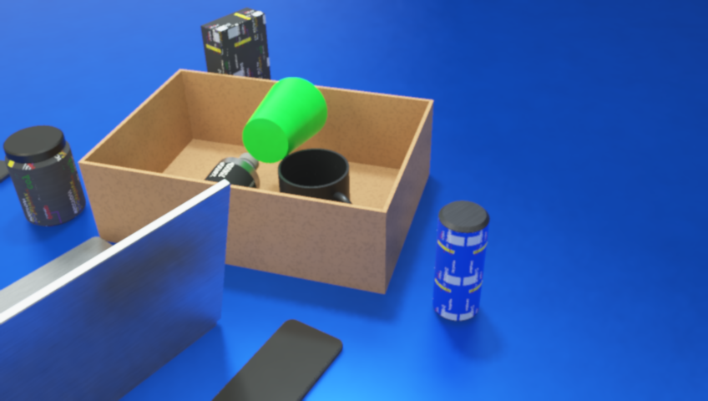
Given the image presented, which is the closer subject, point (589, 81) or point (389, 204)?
point (389, 204)

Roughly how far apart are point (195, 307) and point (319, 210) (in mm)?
168

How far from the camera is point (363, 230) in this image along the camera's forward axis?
2.589 feet

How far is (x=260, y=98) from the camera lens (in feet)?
3.415

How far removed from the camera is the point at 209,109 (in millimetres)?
1079

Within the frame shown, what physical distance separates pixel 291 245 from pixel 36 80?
73.9 centimetres

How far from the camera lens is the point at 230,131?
109.1 cm

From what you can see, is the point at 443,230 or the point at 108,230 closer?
the point at 443,230

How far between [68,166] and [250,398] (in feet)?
1.372

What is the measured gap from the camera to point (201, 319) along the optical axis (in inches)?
30.00

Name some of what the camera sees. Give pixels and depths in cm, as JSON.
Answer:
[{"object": "jar", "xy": [44, 175], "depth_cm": 90.1}, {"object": "can", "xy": [460, 260], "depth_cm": 74.3}]

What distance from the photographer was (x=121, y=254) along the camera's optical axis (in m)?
0.580

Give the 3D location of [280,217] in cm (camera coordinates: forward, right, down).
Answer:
(81.4, -8.4, 1.9)

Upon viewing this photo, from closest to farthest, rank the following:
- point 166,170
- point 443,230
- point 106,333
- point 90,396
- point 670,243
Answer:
point 106,333, point 90,396, point 443,230, point 670,243, point 166,170

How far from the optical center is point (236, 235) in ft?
2.790

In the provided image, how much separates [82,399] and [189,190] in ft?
0.870

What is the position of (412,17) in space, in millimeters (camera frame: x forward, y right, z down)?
(1514, 123, -388)

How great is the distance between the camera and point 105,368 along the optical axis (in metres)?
0.663
